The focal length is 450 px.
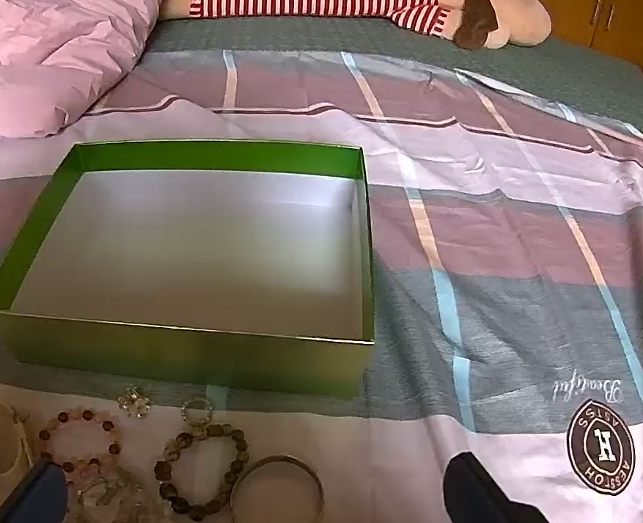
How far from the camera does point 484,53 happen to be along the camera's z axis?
852 mm

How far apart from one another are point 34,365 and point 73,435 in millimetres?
74

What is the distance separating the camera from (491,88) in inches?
27.62

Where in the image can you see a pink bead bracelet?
[81,434]

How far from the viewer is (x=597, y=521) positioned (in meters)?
0.250

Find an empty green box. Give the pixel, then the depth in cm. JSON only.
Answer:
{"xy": [191, 353], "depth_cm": 27.1}

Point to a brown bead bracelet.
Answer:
[202,467]

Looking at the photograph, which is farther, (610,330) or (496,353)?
(610,330)

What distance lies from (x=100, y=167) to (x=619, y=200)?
0.642 metres

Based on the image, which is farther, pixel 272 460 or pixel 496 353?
pixel 496 353

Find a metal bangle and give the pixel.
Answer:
(277,500)

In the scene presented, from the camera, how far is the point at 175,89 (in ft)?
2.007

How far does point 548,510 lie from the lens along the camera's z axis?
10.13 inches

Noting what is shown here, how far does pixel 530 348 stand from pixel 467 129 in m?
0.350

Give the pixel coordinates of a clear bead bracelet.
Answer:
(111,507)

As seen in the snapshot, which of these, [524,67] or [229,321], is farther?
[524,67]

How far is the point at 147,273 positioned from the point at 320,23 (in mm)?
733

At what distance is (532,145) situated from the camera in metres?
0.591

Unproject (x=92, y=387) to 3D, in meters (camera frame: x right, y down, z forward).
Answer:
(-0.168, 0.090, 0.291)

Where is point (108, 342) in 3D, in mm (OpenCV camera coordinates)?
(-137, 50, 265)

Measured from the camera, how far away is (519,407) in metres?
0.312

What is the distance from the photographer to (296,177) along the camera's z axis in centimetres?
41.2
